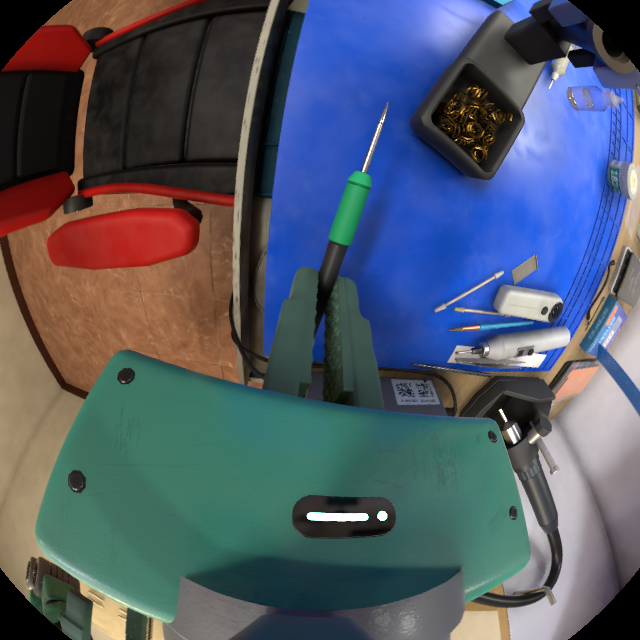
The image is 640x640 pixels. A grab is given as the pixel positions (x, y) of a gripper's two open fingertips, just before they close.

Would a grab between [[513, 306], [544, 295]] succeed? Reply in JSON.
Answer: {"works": false, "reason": "too_narrow"}

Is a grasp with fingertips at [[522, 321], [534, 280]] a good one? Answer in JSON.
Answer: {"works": true}

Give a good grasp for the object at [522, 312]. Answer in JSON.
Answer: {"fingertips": [[519, 322], [538, 277]]}

